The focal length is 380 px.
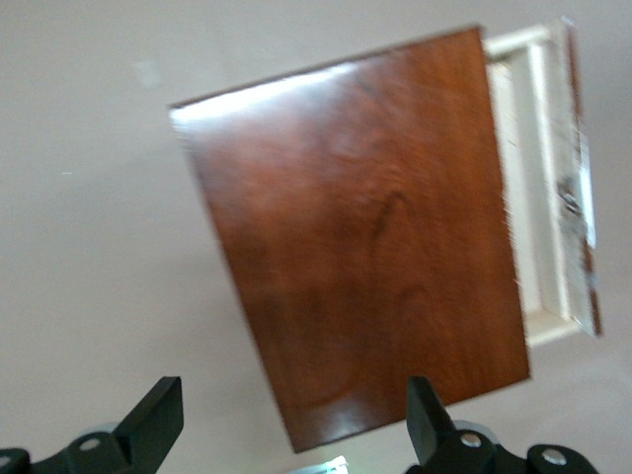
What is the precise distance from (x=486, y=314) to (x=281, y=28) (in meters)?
0.405

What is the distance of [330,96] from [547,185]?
25.9 cm

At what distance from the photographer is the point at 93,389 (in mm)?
549

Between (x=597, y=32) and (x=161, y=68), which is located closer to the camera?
(x=161, y=68)

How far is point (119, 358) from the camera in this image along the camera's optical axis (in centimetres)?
54.4

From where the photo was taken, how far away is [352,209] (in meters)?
0.324

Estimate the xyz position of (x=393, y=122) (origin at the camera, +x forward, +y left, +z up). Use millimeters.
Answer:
(311, -61, 96)

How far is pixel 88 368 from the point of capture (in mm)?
541

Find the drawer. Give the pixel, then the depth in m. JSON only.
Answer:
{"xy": [548, 188], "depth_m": 0.401}

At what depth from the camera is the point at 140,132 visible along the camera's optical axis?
479 millimetres

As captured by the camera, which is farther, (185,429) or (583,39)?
(185,429)

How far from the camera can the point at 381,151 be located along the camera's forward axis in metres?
0.315

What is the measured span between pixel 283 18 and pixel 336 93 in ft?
0.774

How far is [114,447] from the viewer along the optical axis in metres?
0.103

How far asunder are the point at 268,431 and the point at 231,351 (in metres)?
0.150

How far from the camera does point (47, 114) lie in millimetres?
462

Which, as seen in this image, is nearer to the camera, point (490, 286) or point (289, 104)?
point (289, 104)

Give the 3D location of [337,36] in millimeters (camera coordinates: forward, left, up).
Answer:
(479, -23, 258)
